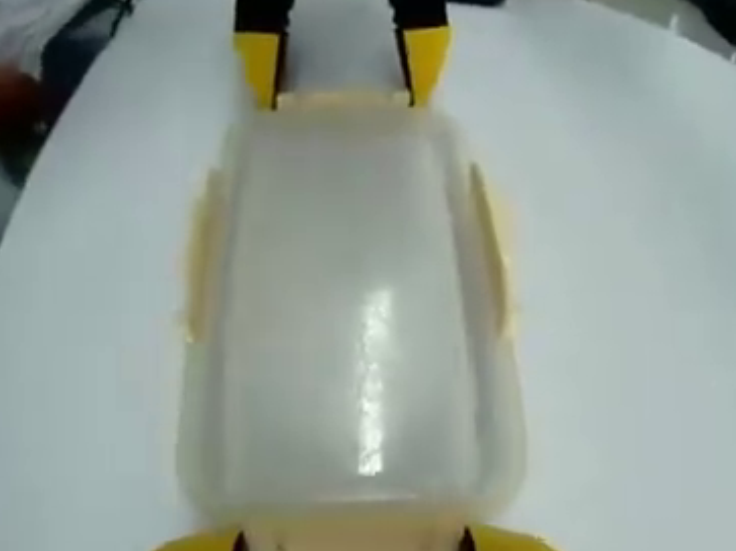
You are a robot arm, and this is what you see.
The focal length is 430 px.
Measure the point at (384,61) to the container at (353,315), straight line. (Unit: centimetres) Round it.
~17 centimetres

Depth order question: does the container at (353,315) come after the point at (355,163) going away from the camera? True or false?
False

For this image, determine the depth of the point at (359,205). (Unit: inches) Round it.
~7 inches

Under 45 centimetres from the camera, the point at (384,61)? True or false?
True

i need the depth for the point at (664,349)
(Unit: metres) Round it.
~0.16 metres

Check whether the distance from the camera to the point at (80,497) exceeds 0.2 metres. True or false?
False

